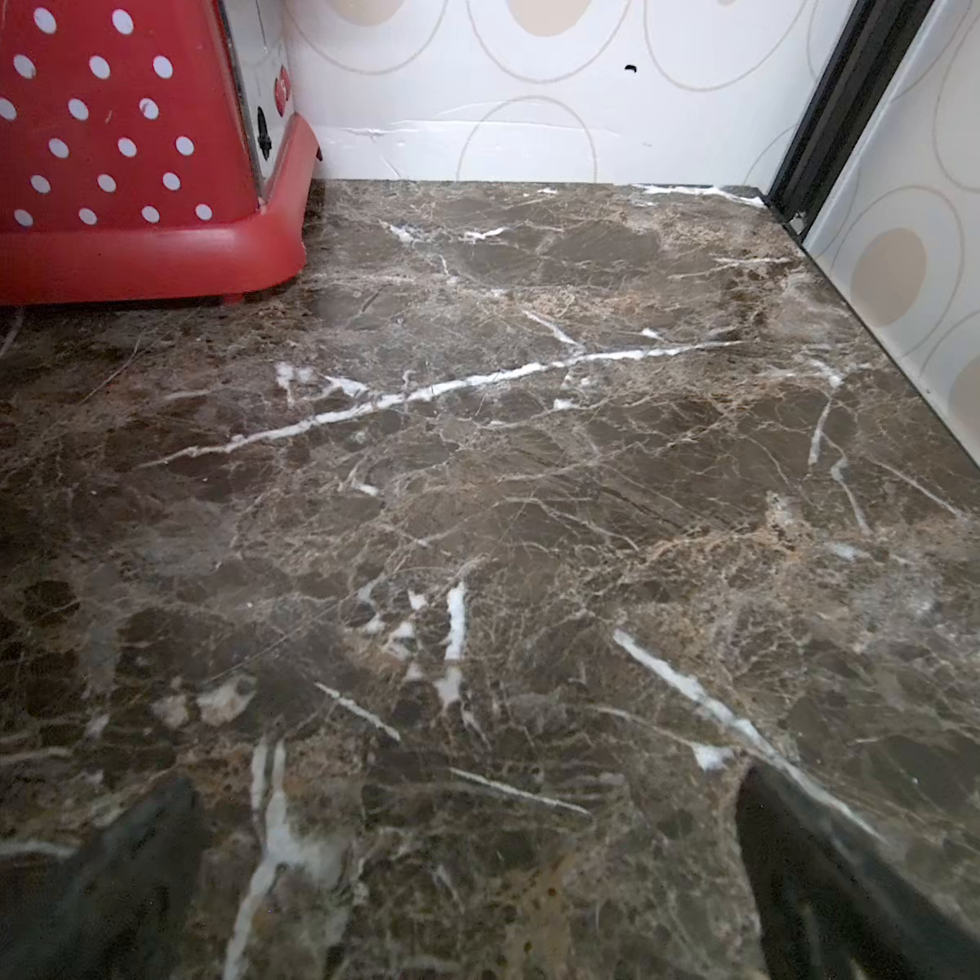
Aligning the claw with the red polka-dot toaster in the tool frame takes 150 millimeters to the left and 102 millimeters up.
The gripper's remaining advance to be level with the red polka-dot toaster is 177 millimeters.
